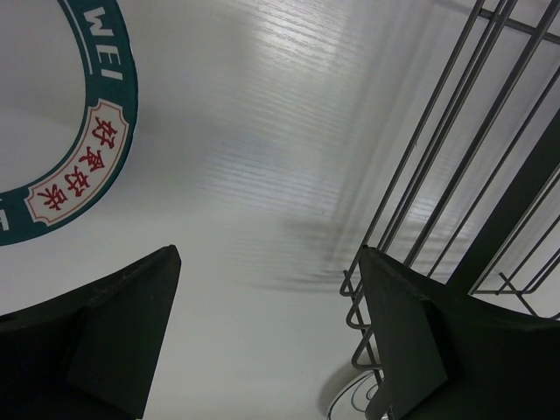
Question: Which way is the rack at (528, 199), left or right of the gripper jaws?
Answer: right

